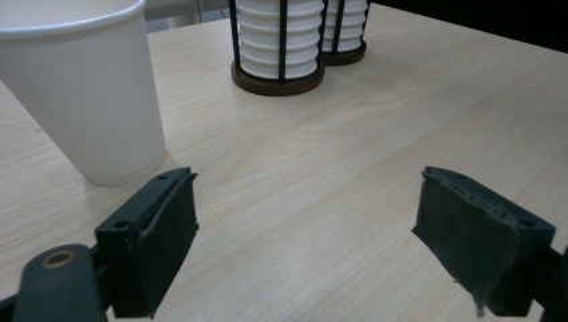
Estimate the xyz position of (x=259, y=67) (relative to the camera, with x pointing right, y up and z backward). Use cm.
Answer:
(-2.5, 9.4, -29.3)

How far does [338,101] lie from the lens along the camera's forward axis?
0.965ft

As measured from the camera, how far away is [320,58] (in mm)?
320

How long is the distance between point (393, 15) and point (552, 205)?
46.0 centimetres

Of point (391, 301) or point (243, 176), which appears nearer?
point (391, 301)

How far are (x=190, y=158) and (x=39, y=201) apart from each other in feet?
0.320

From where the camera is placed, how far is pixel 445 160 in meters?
0.230

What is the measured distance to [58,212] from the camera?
17.9 centimetres

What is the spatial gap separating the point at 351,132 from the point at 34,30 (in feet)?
0.701

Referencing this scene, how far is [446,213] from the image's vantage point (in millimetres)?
84

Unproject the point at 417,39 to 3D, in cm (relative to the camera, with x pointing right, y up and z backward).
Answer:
(20.5, 18.8, -44.6)

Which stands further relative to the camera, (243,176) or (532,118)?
(532,118)

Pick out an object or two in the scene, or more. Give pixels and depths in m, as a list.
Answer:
- holder bases (279, 87): 0.292 m
- single cup (87, 86): 0.147 m

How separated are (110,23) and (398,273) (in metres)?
0.192

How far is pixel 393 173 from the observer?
21.6cm

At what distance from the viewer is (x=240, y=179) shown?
8.15 inches

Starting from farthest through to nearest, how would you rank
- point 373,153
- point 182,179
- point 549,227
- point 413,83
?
point 413,83 → point 373,153 → point 182,179 → point 549,227

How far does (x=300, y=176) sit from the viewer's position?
8.32 inches
